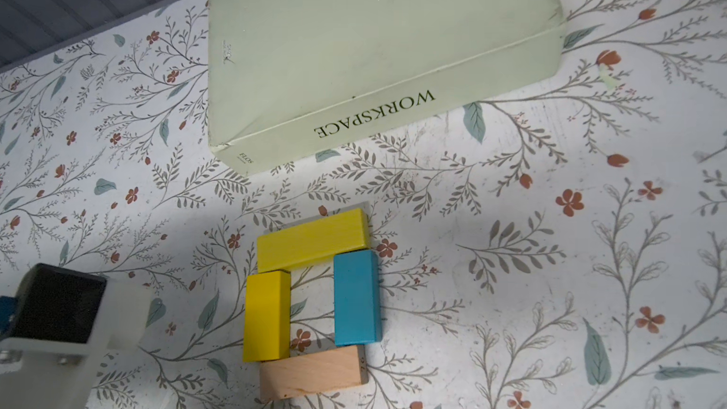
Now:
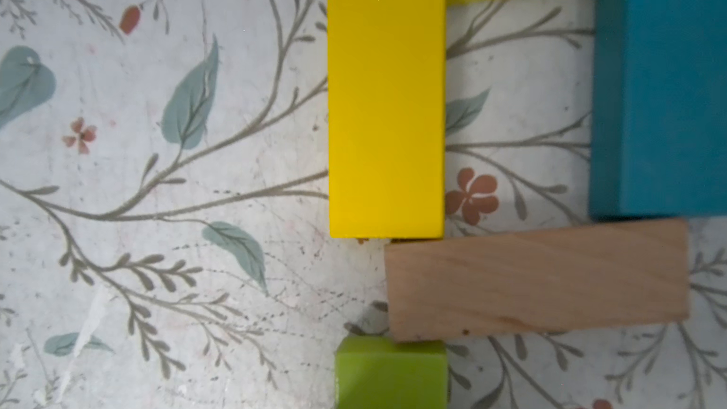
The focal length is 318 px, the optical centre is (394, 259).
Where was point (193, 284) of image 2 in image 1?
[201, 385]
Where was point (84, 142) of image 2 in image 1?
[171, 331]
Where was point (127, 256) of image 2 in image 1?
[179, 375]
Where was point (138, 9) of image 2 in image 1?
[195, 281]
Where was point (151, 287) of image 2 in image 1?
[186, 388]
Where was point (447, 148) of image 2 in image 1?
[291, 322]
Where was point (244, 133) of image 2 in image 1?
[224, 322]
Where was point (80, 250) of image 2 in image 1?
[164, 374]
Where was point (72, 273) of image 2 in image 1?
[160, 384]
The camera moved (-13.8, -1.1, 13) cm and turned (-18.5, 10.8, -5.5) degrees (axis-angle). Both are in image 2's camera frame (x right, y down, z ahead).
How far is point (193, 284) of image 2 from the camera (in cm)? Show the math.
In image 1: (201, 385)
Lens distortion: small, but non-square pixels can throw off triangulation
Depth by eye ≈ 10.2 cm
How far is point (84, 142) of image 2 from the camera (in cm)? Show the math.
In image 1: (171, 331)
Lens distortion: small, but non-square pixels can throw off triangulation
Depth by eye ≈ 10.2 cm
